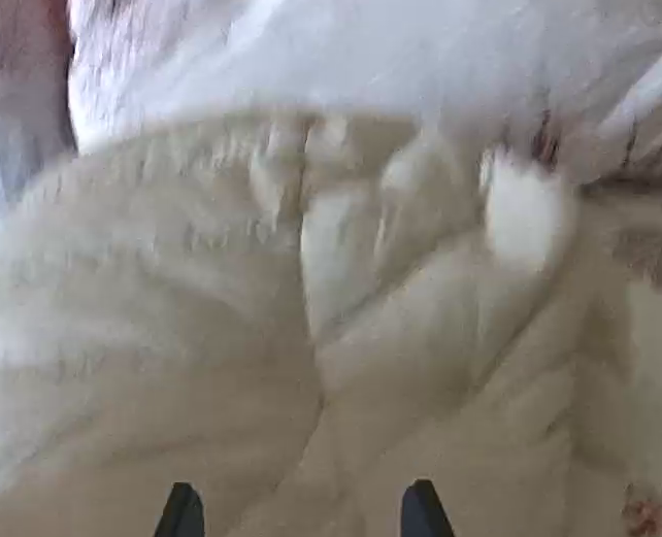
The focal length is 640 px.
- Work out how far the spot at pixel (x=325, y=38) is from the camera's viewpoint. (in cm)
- The spot at pixel (x=325, y=38) appears at a camera distance of 35.2 cm.
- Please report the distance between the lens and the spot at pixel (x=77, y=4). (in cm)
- In this image, the depth of the spot at pixel (x=77, y=4) is roughly 40.3 cm.
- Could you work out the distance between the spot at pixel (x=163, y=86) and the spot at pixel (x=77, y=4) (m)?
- In the real scene, the spot at pixel (x=163, y=86) and the spot at pixel (x=77, y=4) are separated by 0.105 m, point to point.
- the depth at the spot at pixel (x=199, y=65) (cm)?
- From where the picture was taken, the spot at pixel (x=199, y=65) is about 37.8 cm away.
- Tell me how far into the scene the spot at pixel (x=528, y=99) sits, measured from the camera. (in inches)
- The depth of the spot at pixel (x=528, y=99) is 13.3 in.
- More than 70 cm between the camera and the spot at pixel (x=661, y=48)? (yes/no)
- no
